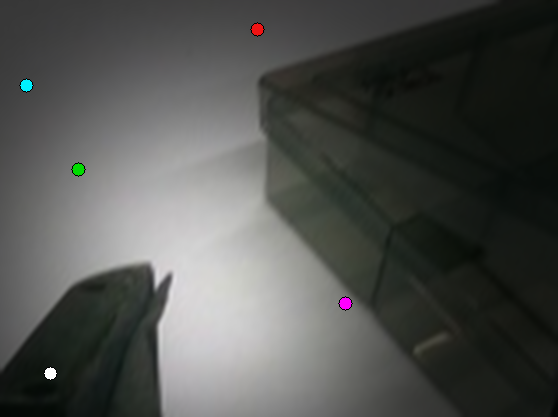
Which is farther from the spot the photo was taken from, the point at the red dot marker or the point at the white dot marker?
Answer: the point at the red dot marker
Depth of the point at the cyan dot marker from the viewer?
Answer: 31.1 centimetres
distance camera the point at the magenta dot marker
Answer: 24.5 centimetres
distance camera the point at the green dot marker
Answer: 27.8 centimetres
